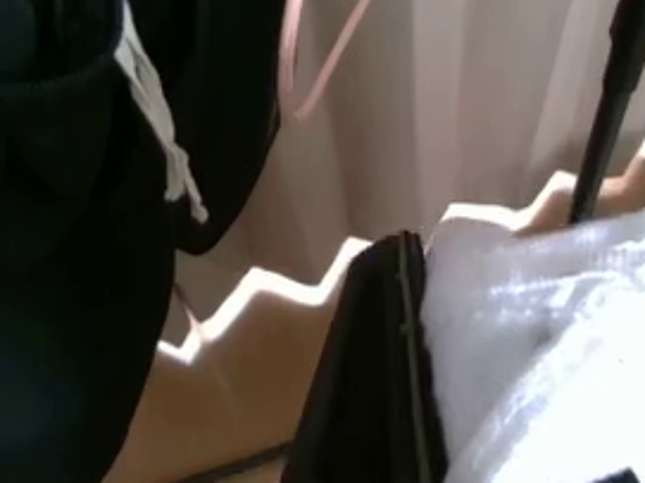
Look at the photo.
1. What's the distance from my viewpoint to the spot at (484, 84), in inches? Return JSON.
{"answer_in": 46.9}
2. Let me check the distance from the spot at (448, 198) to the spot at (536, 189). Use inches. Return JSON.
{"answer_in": 6.8}
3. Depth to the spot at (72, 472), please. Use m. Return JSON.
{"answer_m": 0.548}
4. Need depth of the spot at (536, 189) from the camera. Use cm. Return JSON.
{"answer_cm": 141.2}
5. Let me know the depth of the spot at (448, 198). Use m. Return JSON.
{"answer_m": 1.378}
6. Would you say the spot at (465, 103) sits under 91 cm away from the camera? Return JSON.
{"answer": false}
